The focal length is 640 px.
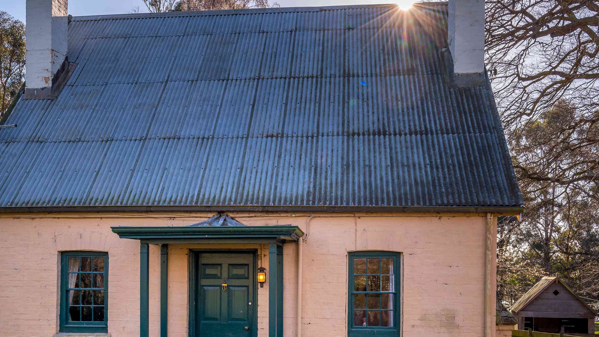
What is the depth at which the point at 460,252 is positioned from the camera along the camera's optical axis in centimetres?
982

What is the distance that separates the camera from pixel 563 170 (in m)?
16.7

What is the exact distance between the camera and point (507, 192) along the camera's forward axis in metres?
9.73

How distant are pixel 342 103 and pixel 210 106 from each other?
245 centimetres

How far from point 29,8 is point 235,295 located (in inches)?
300

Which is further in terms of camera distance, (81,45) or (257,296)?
(81,45)

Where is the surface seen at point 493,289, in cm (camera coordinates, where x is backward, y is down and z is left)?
(-968, 180, -286)

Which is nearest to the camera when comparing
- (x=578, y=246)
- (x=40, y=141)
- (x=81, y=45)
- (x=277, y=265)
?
(x=277, y=265)

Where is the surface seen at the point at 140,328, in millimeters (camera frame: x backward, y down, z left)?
(-9834, 2526, 2520)

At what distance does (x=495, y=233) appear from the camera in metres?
10.1

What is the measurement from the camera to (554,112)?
671 inches

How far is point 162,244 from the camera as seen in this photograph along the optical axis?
997cm

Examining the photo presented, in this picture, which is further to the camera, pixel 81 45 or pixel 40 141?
pixel 81 45

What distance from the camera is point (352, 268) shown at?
9.98m

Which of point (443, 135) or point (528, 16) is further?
point (528, 16)

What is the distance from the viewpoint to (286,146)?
11.0m

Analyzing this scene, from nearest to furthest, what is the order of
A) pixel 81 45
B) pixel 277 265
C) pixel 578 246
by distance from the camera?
pixel 277 265, pixel 81 45, pixel 578 246

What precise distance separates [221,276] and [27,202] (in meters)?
3.41

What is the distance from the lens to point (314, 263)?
9902mm

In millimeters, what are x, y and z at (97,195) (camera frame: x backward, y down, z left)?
(-10199, 430, 3300)

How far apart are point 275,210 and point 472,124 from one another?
12.4 feet

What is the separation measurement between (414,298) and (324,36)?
6274mm

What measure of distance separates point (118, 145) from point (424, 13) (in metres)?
7.20
